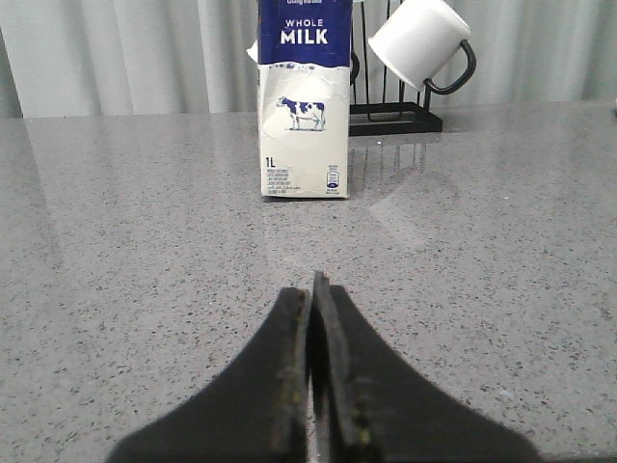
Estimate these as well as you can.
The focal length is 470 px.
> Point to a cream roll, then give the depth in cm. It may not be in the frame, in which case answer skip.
skip
> Please report the distance between the lens and pixel [72, 369].
22.7 cm.
> please estimate depth for the bench at [146, 251]
It may not be in the frame, in which case answer skip.
33.4 cm.
